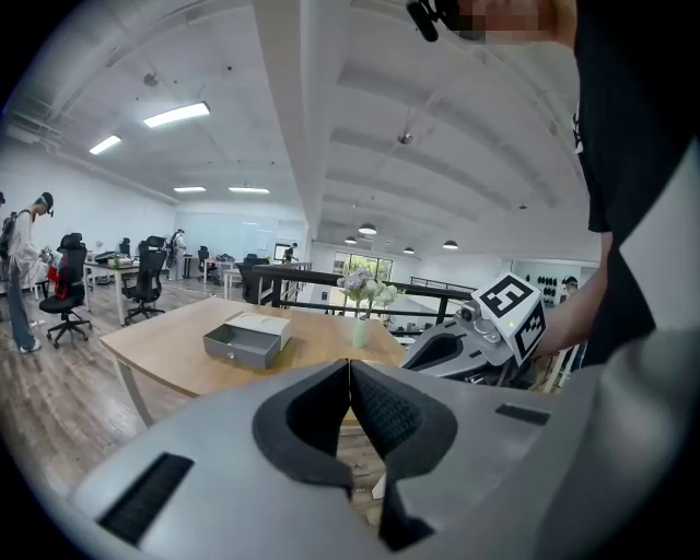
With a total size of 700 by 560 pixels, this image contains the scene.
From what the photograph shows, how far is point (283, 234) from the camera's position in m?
5.528

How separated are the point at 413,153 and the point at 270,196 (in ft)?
14.481

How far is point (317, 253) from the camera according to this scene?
21.483 ft

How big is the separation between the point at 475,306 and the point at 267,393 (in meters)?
0.228

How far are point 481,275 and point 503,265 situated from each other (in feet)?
3.159

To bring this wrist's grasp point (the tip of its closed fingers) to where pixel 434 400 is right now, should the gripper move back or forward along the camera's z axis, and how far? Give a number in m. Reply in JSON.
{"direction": "back", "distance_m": 0.058}

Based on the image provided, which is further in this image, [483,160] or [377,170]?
[377,170]

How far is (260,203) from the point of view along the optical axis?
16.553ft

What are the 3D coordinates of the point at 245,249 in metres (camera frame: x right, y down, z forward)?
(-3.514, -1.058, 4.996)

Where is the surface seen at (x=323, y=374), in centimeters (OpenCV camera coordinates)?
(-1.5, 5.2, 8.4)

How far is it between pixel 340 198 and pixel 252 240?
330.5 centimetres

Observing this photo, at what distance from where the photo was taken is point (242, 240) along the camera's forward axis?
497.2 cm

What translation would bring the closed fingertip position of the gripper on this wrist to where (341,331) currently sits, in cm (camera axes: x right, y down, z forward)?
(-5.0, 21.1, 72.8)

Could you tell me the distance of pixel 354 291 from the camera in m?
0.706

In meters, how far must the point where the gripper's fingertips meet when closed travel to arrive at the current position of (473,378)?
0.150

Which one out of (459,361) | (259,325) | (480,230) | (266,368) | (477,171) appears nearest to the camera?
(459,361)

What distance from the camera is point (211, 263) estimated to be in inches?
170.76

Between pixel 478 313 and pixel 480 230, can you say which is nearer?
pixel 478 313

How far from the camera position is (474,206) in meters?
4.190

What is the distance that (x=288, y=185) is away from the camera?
451.5cm

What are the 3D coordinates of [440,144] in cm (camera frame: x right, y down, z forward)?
(178.7, -270.6, 248.5)

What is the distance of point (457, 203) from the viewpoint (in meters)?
4.330

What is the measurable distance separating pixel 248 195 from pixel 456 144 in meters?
5.971

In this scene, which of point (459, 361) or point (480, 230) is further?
point (480, 230)

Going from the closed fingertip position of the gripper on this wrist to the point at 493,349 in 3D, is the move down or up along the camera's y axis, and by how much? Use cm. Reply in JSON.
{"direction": "down", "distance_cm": 2.3}

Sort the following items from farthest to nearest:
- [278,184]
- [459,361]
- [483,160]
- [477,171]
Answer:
[278,184]
[477,171]
[483,160]
[459,361]

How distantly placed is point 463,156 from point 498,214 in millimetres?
3013
